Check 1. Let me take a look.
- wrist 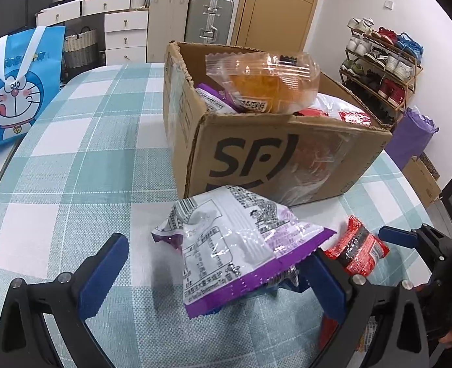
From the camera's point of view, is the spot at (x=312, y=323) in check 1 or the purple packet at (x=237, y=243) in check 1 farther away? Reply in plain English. My answer is the spot at (x=312, y=323) in check 1.
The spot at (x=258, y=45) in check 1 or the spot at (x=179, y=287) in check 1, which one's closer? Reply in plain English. The spot at (x=179, y=287) in check 1 is closest.
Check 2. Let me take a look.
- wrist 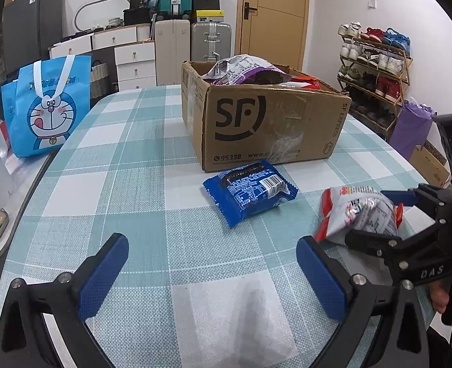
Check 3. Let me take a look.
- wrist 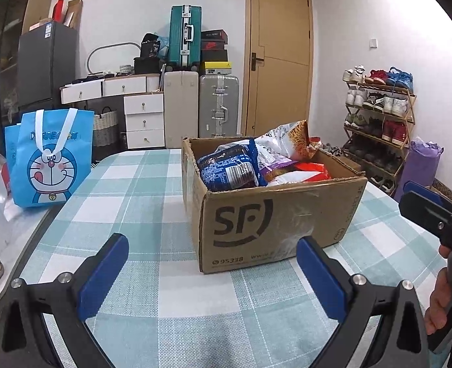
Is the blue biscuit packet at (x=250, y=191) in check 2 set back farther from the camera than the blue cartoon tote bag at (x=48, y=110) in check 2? no
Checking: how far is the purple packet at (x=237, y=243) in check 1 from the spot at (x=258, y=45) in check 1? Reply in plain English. approx 335.0 centimetres
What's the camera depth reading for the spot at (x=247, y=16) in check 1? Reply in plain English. That's 218.6 centimetres.
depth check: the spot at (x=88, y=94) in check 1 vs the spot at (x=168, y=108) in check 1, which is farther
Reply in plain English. The spot at (x=88, y=94) in check 1 lies farther out.
